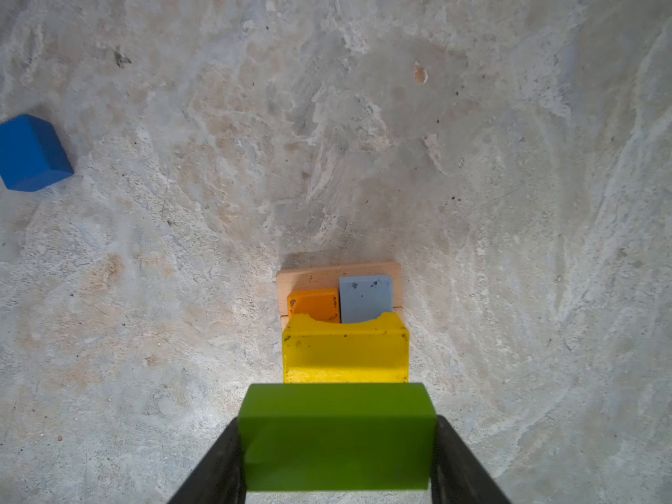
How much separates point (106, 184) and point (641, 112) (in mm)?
329

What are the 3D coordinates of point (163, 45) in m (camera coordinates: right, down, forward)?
(-0.100, -0.112, 0.173)

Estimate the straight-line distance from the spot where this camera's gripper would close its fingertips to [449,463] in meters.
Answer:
0.036

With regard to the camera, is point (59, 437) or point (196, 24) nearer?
point (196, 24)

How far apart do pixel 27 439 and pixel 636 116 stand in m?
0.446

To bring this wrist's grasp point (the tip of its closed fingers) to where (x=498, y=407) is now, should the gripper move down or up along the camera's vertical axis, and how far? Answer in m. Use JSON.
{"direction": "down", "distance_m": 0.045}

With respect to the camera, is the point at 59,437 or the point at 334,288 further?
the point at 59,437

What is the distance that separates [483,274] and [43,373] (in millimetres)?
300

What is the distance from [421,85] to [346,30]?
5.3 centimetres

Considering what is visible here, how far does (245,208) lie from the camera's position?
0.591ft

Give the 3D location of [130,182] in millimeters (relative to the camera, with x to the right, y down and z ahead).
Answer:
(-127, -40, 179)

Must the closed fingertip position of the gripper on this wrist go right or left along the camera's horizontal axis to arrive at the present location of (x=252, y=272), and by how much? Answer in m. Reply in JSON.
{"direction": "left", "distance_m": 0.054}

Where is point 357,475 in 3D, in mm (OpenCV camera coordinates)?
(7, 67, 86)

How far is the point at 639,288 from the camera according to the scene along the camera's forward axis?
18.2 centimetres

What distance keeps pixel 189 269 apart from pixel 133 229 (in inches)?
1.61

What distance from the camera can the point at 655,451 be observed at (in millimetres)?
190

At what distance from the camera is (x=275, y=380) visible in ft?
0.617

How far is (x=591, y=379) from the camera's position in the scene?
7.35 inches

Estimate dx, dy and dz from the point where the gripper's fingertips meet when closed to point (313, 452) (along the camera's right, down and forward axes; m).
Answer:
(-0.007, 0.002, -0.006)

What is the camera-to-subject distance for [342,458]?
0.085 metres

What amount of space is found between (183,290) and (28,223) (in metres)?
0.103

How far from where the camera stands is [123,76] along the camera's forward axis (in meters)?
0.175

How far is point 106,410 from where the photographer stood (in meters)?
0.191

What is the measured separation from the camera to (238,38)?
0.173m
